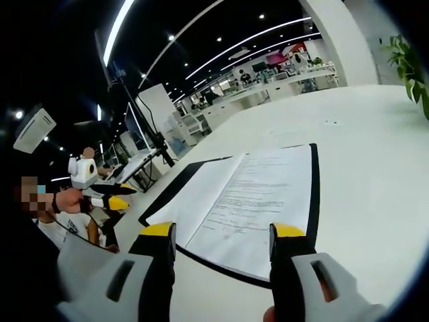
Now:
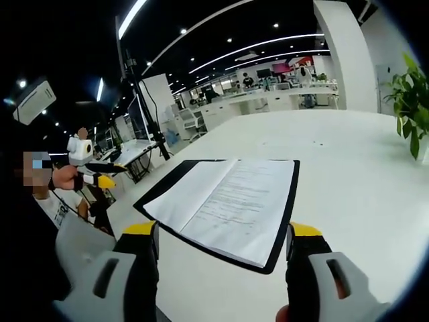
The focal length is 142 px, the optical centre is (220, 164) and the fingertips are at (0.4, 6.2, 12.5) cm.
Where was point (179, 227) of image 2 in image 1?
[184, 241]
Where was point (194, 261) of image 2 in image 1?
[204, 283]
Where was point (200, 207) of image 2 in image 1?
[207, 215]
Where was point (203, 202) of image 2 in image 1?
[210, 209]
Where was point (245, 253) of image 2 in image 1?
[265, 269]
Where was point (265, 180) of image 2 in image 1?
[281, 172]
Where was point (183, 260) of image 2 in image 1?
[191, 281]
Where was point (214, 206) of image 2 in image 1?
[223, 211]
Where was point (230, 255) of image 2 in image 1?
[247, 274]
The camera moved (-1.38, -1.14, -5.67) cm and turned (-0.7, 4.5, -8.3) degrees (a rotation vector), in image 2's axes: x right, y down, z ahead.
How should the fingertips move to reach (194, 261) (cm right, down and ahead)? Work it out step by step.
In image 1: (204, 283)
Lens distortion: too large to triangulate
Depth by eye ≈ 20.9 cm
Right of the camera ≈ -4.7 cm
Down from the camera ≈ 17.7 cm
From the fingertips = (right, down, depth) - fingertips = (-4.7, 17.7, 20.9) - (0.4, 6.2, 12.5) = (-5.1, 11.5, 8.4) cm
Between the fingers? no
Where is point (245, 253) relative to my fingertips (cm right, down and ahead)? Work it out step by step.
In image 1: (265, 269)
Lens distortion: too large to triangulate
Depth by eye ≈ 18.5 cm
Right of the camera ≈ 4.0 cm
Down from the camera ≈ 13.9 cm
From the fingertips = (right, down, depth) - fingertips = (4.0, 13.9, 18.5) - (0.4, 6.2, 12.5) = (3.6, 7.7, 6.0) cm
Between the fingers? no
